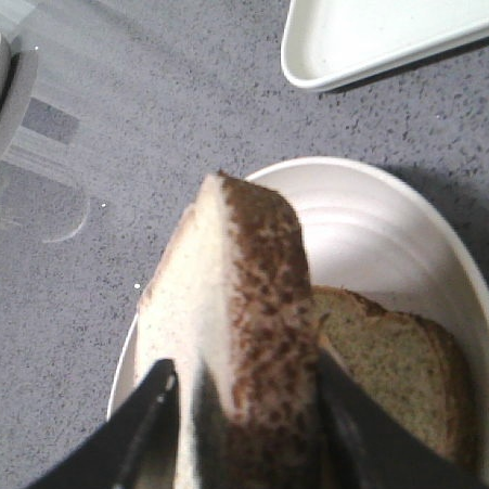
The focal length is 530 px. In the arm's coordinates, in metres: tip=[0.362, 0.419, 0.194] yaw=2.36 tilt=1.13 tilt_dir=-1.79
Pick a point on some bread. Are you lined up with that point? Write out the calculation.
Bread: at (404, 360)
Going straight down, the gripper lands at: (247, 394)
Error right in the picture ≈ 0.008 m
Error up in the picture ≈ 0.016 m
Picture right, in the arm's axes = (cos(yaw), sin(yaw)) = (cos(2.36), sin(2.36)) = (-0.710, 0.704)
Picture up, in the arm's axes = (-sin(yaw), cos(yaw)) = (-0.704, -0.710)
Move = error right × picture right + error up × picture up = 0.008 × (-0.710, 0.704) + 0.016 × (-0.704, -0.710) = (-0.017, -0.006) m
Target = tip + move = (0.362, 0.419) + (-0.017, -0.006) = (0.345, 0.413) m
Length of the move = √((-0.017)² + (-0.006)²) = 0.018 m
Lined up (within 0.02 m)? 0.018 < 0.02, so yes
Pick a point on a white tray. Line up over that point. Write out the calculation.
White tray: at (339, 42)
Going straight down, the gripper lands at: (247, 394)
Error right in the picture ≈ -0.009 m, after correcting for the viewing angle (in raw pixels, the point is right of the landing spot)
Error up in the picture ≈ 0.172 m
Picture right, in the arm's axes = (cos(yaw), sin(yaw)) = (cos(2.36), sin(2.36)) = (-0.710, 0.704)
Picture up, in the arm's axes = (-sin(yaw), cos(yaw)) = (-0.704, -0.710)
Move = error right × picture right + error up × picture up = -0.009 × (-0.710, 0.704) + 0.172 × (-0.704, -0.710) = (-0.115, -0.128) m
Target = tip + move = (0.362, 0.419) + (-0.115, -0.128) = (0.247, 0.291) m
Length of the move = √((-0.115)² + (-0.128)²) = 0.172 m
Already lined up (within 0.02 m)? 0.172 ≥ 0.02, so no
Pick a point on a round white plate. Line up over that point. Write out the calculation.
Round white plate: at (378, 243)
Going straight down, the gripper lands at: (247, 394)
Error right in the picture ≈ -0.001 m
Error up in the picture ≈ 0.061 m
Picture right, in the arm's axes = (cos(yaw), sin(yaw)) = (cos(2.36), sin(2.36)) = (-0.710, 0.704)
Picture up, in the arm's axes = (-sin(yaw), cos(yaw)) = (-0.704, -0.710)
Move = error right × picture right + error up × picture up = -0.001 × (-0.710, 0.704) + 0.061 × (-0.704, -0.710) = (-0.042, -0.044) m
Target = tip + move = (0.362, 0.419) + (-0.042, -0.044) = (0.320, 0.375) m
Length of the move = √((-0.042)² + (-0.044)²) = 0.061 m
Already lined up (within 0.02 m)? 0.061 ≥ 0.02, so no
